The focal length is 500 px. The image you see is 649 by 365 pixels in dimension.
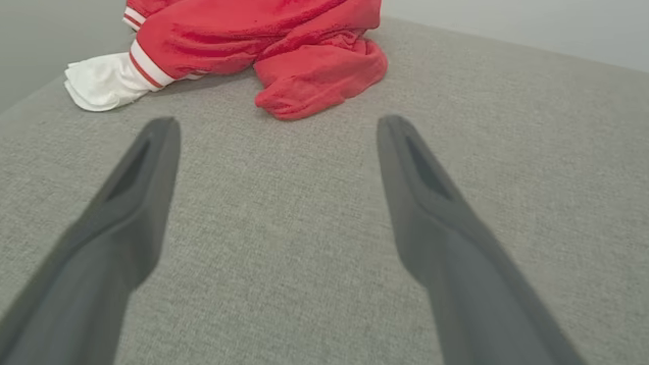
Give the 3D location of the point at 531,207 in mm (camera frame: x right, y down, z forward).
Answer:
(118, 14, 299)

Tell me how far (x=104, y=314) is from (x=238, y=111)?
0.287 metres

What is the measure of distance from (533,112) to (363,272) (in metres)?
0.207

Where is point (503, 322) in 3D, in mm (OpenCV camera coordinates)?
(22, 17, 65)

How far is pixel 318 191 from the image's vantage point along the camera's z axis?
0.294 meters

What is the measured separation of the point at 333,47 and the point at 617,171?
20.5 cm

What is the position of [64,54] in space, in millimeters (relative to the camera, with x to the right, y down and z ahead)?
(-402, -195, 724)

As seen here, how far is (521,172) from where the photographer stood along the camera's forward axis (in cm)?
32.2

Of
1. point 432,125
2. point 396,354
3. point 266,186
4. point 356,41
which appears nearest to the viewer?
point 396,354

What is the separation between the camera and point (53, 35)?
69.1cm

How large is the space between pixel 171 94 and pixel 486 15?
1.683 ft

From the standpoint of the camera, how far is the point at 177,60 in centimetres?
34.7

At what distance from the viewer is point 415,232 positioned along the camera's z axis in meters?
0.084

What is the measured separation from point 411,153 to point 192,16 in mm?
316

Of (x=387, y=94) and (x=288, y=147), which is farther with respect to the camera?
(x=387, y=94)

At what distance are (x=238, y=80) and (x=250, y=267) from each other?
0.178 metres

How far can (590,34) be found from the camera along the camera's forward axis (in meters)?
0.668

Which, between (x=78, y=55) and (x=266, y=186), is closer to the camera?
(x=266, y=186)

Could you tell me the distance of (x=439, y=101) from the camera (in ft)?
1.248

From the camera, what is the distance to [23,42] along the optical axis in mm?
648

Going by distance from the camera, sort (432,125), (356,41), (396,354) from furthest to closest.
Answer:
(356,41)
(432,125)
(396,354)

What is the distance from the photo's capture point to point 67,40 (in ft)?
2.364

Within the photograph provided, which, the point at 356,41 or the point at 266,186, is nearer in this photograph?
the point at 266,186
